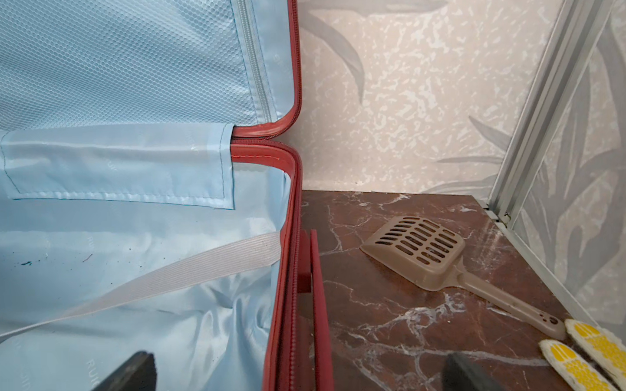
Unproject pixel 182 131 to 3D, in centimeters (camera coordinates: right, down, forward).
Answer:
(-13.0, -5.9, 28.2)

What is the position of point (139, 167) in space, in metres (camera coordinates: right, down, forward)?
(-0.172, -0.026, 0.280)

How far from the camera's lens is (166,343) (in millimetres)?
237

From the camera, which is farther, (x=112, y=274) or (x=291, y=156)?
(x=112, y=274)

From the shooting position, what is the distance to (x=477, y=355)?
10.17 inches

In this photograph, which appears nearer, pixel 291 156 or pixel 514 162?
pixel 291 156

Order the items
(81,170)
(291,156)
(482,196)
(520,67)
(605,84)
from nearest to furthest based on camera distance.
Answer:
(291,156)
(81,170)
(605,84)
(520,67)
(482,196)

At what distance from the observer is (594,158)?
14.29 inches

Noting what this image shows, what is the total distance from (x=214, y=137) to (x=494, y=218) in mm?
422

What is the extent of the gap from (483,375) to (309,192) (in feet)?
1.271

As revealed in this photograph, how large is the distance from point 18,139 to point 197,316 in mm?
251

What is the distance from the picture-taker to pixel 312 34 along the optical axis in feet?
1.300

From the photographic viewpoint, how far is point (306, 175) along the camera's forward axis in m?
0.483

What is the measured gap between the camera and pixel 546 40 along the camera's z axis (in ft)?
1.308

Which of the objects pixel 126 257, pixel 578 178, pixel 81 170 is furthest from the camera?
pixel 578 178

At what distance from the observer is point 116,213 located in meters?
0.310

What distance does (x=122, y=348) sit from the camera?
0.231m

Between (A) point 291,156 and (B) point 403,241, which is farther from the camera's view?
(B) point 403,241

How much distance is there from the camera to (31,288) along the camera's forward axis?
0.275m

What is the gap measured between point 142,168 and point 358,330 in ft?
0.828

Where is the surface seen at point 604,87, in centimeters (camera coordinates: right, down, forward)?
(33.1, -11.5, 35.4)

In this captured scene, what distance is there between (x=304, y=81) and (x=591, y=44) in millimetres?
347
